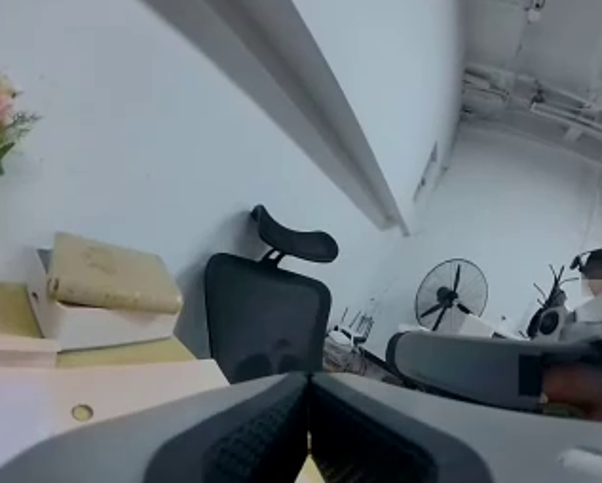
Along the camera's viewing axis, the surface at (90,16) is 36.2 cm out.
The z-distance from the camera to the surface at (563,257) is 256.7 cm.
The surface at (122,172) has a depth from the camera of 56.2 cm.
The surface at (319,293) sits 116.2 cm from the camera.
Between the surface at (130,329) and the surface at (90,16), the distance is 57.9 cm.
